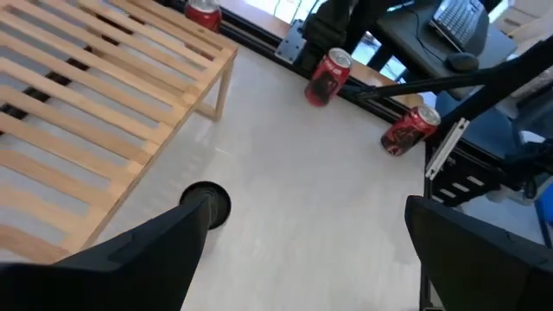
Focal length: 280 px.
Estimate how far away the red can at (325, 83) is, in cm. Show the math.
Real size ≈ 13.0 cm
Opposite edges: (313, 104), (345, 51)
Size in the image = √((345 - 313)² + (104 - 51)²) = 62 px
Distance = focal length · real size / size in the image = 280 · 13.0 / 62 = 58.7 cm
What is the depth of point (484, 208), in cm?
196.8
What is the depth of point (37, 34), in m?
0.307
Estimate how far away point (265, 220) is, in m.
0.470
